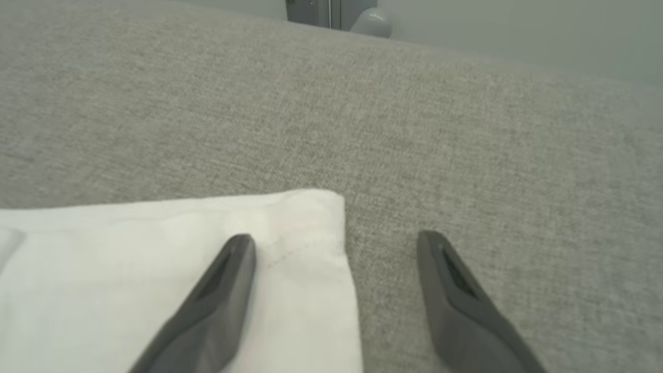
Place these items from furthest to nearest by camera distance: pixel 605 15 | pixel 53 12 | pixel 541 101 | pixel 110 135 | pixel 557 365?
pixel 605 15 → pixel 53 12 → pixel 541 101 → pixel 110 135 → pixel 557 365

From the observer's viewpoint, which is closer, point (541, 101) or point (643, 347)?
point (643, 347)

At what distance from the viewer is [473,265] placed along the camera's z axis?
10.7 centimetres

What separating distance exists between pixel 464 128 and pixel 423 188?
1.21 inches

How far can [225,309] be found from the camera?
3.22 inches

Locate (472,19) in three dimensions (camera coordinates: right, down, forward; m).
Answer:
(0.148, -0.175, 0.446)

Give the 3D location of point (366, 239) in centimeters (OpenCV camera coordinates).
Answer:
(0.9, 1.4, 10.9)

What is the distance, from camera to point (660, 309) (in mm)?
102

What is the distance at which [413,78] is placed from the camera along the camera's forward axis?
0.155 meters

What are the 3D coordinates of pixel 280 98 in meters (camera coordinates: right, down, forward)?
(-0.018, -0.030, 0.144)

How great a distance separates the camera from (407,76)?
155 millimetres

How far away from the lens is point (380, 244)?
0.357ft

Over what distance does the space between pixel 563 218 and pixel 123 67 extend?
0.156 meters

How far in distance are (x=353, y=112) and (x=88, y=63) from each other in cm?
10.1

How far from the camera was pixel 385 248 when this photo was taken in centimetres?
10.8

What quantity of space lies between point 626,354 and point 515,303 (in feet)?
0.088

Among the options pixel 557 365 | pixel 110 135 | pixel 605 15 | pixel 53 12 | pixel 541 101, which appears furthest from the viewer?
pixel 605 15

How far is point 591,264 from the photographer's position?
109 mm

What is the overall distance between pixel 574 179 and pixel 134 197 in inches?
5.10

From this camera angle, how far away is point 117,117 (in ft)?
0.442

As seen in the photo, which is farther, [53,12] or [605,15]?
[605,15]

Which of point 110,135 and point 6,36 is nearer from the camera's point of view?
point 110,135

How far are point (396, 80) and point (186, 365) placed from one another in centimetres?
11.9
